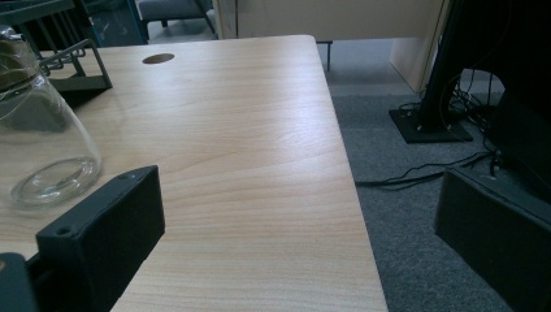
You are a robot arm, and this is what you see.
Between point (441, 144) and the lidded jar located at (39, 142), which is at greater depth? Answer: point (441, 144)
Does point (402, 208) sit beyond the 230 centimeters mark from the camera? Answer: nope
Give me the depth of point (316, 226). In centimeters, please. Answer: ~16.6 centimeters
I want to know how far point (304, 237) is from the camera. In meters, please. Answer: ~0.161 meters
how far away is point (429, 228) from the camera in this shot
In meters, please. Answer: ~0.928 meters
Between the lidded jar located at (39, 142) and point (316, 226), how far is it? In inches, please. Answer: ~7.1 inches
